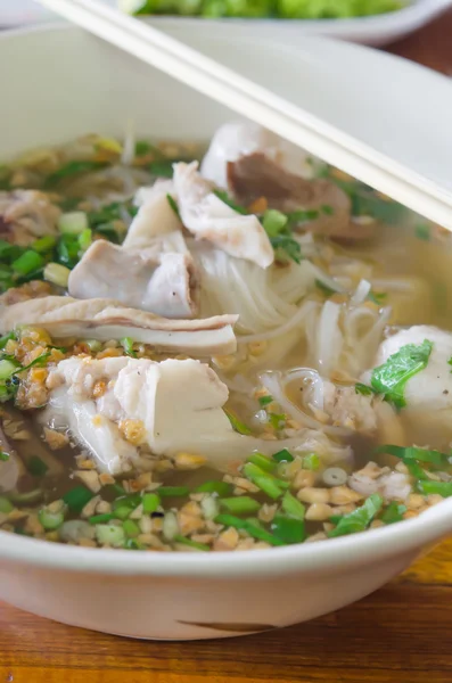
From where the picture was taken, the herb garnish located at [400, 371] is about 32.8 cm away.
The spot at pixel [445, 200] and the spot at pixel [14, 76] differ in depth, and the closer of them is the spot at pixel [445, 200].
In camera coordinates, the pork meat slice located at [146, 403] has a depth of 30.3 cm.
